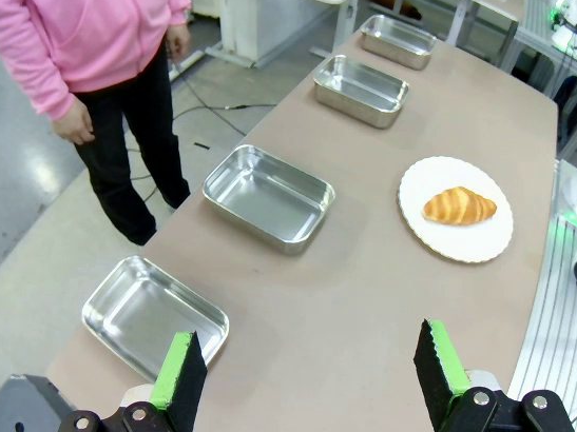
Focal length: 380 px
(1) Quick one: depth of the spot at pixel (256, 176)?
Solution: 64.2 centimeters.
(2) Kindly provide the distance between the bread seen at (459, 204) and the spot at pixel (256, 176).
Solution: Looks like 34.5 centimeters.
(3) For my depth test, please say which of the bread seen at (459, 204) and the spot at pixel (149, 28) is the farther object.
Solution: It's the spot at pixel (149, 28).
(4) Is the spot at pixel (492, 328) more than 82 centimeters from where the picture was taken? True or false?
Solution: false
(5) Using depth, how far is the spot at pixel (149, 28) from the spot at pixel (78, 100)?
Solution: approx 25.0 centimeters
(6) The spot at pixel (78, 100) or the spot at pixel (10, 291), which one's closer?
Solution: the spot at pixel (78, 100)
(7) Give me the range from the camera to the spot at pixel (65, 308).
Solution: Roughly 138.7 centimeters from the viewpoint.
